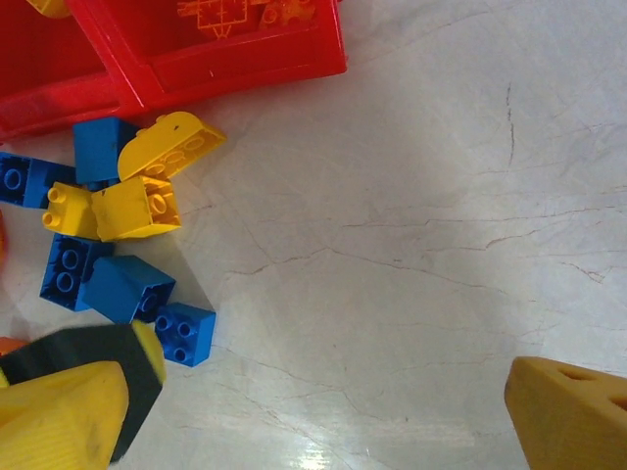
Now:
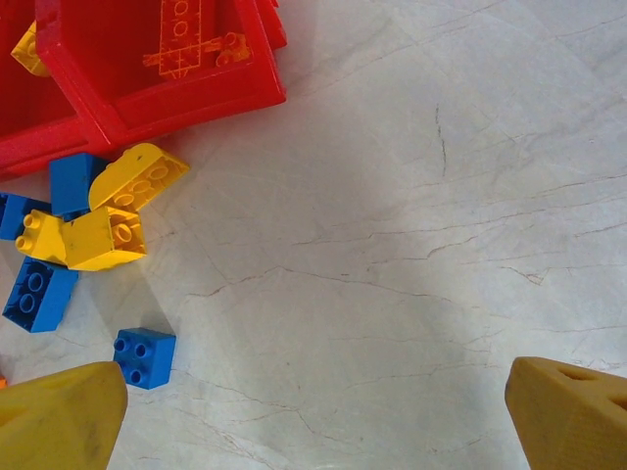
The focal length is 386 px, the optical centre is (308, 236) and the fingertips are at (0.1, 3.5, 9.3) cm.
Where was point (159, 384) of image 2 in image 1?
[201, 360]
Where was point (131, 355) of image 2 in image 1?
[175, 333]
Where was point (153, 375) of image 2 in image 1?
[196, 353]
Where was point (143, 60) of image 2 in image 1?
[178, 8]
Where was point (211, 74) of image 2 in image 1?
[265, 36]
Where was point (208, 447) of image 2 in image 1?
[250, 420]
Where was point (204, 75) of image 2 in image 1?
[257, 37]
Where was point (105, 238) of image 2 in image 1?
[141, 211]
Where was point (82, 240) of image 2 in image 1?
[116, 212]
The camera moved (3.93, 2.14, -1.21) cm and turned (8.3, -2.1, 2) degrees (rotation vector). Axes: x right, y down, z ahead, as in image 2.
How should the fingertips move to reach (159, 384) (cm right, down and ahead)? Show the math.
Same point in image 1: (201, 360)
Lens distortion: small
With the camera's turn undone = (201, 360) rotated by (-8.3, 2.1, -2) degrees = (216, 427)
Disparity in x = 216 - 159 = 57 px
Pixels from centre = 216 - 308 = -92 px
Depth = (focal length * move right - pixels from centre * move ahead) / disparity = (386 * 3.93 - (-92) * (-1.21)) / 57 = (1516.98 - 111.32) / 57 = 1405.66 / 57 = 24.7 cm
Right of the camera: about -9.7 cm
Down from the camera: about 9.6 cm
Offset = (right, down, depth) - fingertips = (-9.7, 9.6, 24.7) - (0.1, 3.5, 9.3) = (-9.8, 6.1, 15.4) cm
Between the fingers? no
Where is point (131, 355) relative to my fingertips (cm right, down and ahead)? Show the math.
Same point in image 1: (175, 333)
Lens distortion: small
With the camera's turn undone = (175, 333) rotated by (-8.3, 2.1, -2) degrees = (189, 398)
Disparity in x = 189 - 131 = 58 px
Pixels from centre = 189 - 308 = -119 px
Depth = (focal length * move right - pixels from centre * move ahead) / disparity = (386 * 3.93 - (-119) * (-1.21)) / 58 = (1516.98 - 143.99) / 58 = 1372.99 / 58 = 23.7 cm
Right of the camera = (x - centre x) * depth / focal length = (131 - 308) * 23.7 / 386 = -10.9 cm
Down from the camera = (y - centre y) * depth / focal length = (355 - 236) * 23.7 / 386 = 7.3 cm
Offset = (right, down, depth) - fingertips = (-10.9, 7.3, 23.7) - (0.1, 3.5, 9.3) = (-11.0, 3.8, 14.4) cm
Between the fingers? no
